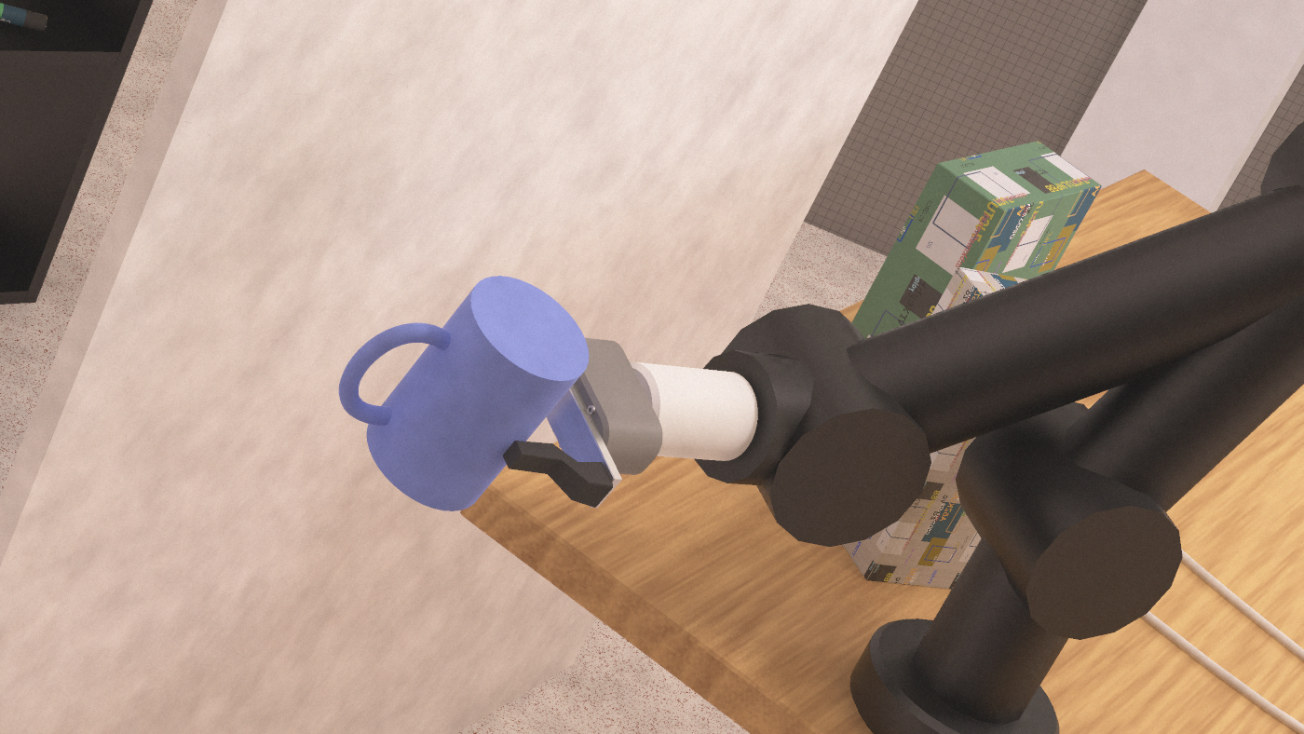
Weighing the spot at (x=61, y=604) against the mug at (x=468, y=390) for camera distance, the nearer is the mug at (x=468, y=390).
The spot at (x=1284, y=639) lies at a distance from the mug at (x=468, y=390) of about 81 cm.
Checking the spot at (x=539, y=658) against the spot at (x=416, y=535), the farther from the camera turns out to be the spot at (x=539, y=658).
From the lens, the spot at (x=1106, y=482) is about 165 cm away.
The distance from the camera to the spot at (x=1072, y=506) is 164 cm.
